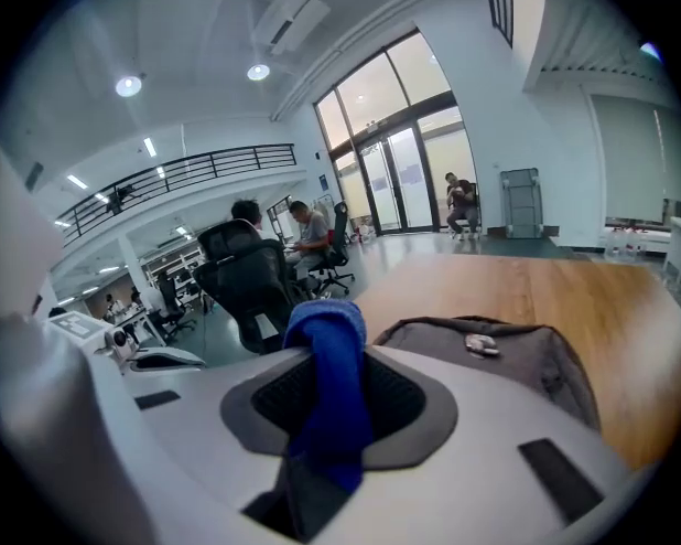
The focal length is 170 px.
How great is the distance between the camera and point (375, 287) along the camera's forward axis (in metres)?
0.578

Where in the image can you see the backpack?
(503, 358)

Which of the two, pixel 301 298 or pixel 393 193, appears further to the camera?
pixel 393 193

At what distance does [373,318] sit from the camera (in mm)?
433

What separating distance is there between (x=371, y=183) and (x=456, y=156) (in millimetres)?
2190

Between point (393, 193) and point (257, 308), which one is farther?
point (393, 193)

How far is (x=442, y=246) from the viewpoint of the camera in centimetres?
271.2

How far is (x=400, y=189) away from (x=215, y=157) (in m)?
5.132

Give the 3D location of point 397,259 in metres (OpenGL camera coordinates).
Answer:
(0.963, 0.211, -2.737)

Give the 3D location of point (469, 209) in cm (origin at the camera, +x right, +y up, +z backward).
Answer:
(219.3, 104.5, -229.0)

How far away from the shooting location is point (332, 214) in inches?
193.45

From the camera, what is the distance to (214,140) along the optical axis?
3.274 metres

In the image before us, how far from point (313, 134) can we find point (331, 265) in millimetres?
4644

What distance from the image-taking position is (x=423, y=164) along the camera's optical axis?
2964 mm

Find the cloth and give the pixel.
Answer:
[328, 389]

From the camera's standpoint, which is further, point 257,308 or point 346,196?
point 346,196

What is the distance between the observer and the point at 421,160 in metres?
2.943

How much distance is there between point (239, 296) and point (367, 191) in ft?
14.129

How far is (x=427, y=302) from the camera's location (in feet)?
1.373
